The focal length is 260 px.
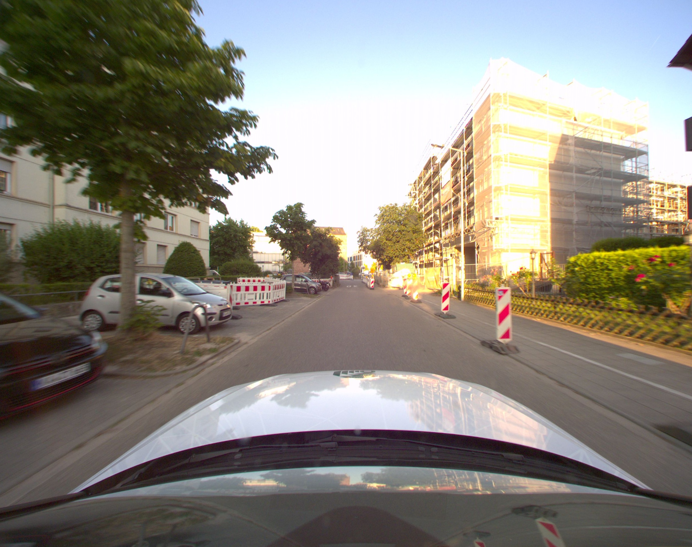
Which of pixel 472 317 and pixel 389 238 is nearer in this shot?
pixel 472 317

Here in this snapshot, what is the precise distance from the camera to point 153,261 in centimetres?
2116

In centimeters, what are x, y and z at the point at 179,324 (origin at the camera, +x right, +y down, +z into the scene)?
(-441, 134, 666)

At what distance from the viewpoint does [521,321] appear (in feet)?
26.8

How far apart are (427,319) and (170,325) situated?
7593mm

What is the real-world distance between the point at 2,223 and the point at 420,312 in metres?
19.7

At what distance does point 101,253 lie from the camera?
11139 millimetres

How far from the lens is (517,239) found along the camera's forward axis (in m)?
16.9

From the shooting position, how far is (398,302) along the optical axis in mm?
14379

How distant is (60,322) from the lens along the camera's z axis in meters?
3.52

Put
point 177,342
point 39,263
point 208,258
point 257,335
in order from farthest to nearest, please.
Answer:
point 208,258 → point 39,263 → point 257,335 → point 177,342

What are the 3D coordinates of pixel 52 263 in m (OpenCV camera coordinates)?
(-12.12, -0.35, 10.51)

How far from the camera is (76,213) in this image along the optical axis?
14716 mm

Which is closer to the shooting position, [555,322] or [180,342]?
[180,342]

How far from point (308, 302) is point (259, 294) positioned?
2754mm

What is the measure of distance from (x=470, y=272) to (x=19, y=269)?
29658 millimetres

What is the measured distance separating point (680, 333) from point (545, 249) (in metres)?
15.3

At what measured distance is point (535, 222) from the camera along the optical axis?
17.5 meters

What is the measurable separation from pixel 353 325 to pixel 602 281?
9.37 meters

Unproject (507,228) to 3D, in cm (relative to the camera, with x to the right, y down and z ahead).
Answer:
(1105, -302, 1825)

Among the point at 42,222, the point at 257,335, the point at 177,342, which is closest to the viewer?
the point at 177,342

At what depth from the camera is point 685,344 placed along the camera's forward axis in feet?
15.5

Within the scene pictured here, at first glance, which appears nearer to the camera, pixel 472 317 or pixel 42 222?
pixel 472 317
